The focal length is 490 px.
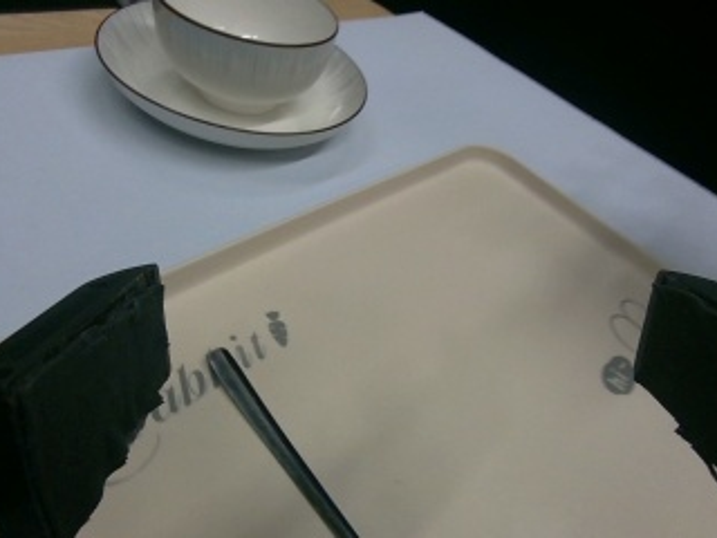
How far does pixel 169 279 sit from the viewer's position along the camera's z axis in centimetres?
21.8

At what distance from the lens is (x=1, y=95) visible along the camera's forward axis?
28.6 cm

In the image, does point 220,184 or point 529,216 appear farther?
point 529,216

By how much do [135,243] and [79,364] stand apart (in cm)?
19.1

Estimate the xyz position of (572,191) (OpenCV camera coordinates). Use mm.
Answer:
(178, -64, 404)

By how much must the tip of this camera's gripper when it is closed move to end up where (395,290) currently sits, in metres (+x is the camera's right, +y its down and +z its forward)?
(0.011, 0.005, 0.155)

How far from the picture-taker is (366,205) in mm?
306

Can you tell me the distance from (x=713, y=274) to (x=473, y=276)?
8.81 inches

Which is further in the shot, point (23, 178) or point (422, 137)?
point (422, 137)

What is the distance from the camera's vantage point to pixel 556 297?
0.997ft

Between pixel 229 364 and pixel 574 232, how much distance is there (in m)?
0.272

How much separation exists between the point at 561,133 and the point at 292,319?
373mm

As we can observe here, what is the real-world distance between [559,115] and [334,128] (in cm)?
30.6

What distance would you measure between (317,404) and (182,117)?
0.575 feet

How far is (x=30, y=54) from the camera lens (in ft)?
1.053

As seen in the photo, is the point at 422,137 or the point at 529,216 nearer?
the point at 529,216

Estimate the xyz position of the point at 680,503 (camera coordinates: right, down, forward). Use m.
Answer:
(0.152, 0.111, 0.228)

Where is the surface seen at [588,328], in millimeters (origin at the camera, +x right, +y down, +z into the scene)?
(138, 36, 292)

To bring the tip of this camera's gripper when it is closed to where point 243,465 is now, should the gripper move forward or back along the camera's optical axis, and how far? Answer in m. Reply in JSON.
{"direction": "forward", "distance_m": 0.069}

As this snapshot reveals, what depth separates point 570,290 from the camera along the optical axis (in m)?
0.312

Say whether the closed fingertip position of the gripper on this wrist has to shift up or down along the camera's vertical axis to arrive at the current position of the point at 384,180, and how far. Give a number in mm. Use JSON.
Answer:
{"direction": "up", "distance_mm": 64}

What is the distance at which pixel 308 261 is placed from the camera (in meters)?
0.263

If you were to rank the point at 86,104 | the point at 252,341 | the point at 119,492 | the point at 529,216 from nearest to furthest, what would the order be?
the point at 119,492 → the point at 252,341 → the point at 86,104 → the point at 529,216

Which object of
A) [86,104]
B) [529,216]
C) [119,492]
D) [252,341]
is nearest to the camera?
[119,492]

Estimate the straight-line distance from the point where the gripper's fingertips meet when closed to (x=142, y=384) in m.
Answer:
0.057

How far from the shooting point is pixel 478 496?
20.2 centimetres

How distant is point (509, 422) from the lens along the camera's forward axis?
9.11 inches
